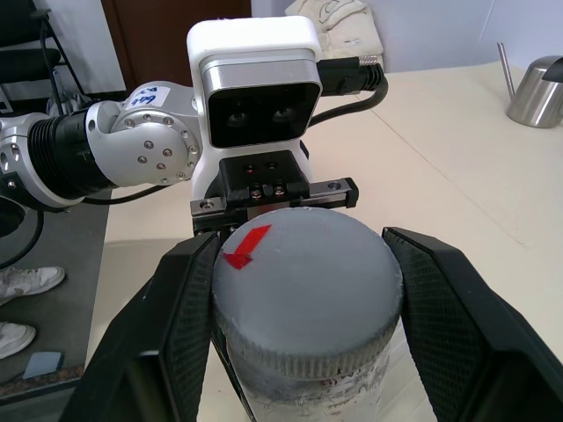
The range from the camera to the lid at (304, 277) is 3.3 inches.
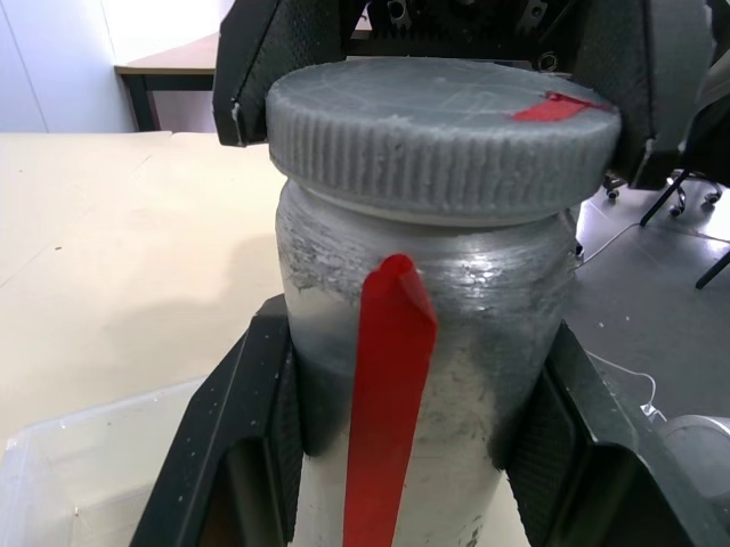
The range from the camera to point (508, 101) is 2.4 inches.
